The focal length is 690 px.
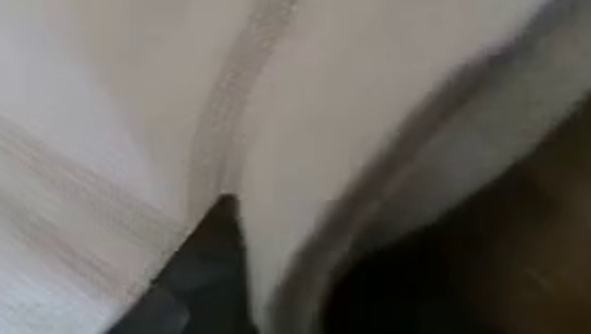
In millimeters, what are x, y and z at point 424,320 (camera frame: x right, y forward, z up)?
(12, 71, -15)

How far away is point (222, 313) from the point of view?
6.6 centimetres

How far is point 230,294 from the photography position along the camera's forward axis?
0.07 metres

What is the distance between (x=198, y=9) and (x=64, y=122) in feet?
0.12

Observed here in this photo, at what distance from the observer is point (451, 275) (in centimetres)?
9.6

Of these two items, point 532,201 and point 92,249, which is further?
point 92,249

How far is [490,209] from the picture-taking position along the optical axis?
0.311 ft

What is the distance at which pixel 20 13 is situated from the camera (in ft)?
0.45

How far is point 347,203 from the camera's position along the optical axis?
0.310 ft

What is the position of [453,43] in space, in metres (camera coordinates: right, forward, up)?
(0.021, 0.093, 0.016)

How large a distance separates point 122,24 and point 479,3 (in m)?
0.07

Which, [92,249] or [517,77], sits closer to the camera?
[517,77]

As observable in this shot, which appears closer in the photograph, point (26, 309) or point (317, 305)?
point (317, 305)

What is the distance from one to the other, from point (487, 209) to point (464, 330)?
1.17 inches

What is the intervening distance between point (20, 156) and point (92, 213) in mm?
23

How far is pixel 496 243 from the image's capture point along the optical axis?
0.308 ft

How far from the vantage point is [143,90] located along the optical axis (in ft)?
0.40

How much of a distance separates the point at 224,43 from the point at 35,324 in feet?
0.21

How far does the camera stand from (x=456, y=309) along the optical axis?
0.227ft

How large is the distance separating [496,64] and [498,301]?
0.03 m

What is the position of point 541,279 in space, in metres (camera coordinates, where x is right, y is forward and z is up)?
(0.030, 0.091, -0.014)
